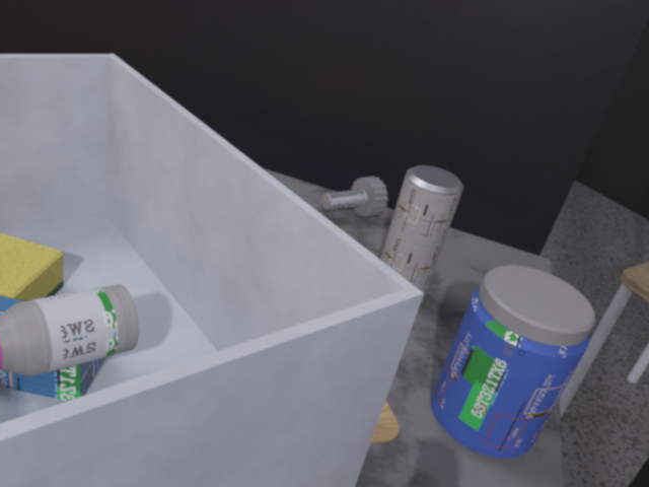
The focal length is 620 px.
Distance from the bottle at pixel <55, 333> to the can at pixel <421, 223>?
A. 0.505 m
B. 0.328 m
B. 0.328 m
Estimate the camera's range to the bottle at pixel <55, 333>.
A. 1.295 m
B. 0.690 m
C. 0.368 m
C. 0.368 m
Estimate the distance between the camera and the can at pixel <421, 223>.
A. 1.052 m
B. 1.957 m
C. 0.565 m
C. 0.565 m
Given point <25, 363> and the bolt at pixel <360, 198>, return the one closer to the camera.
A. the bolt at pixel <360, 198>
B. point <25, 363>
B. point <25, 363>
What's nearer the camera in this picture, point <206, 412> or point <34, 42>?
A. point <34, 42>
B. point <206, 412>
B. point <206, 412>
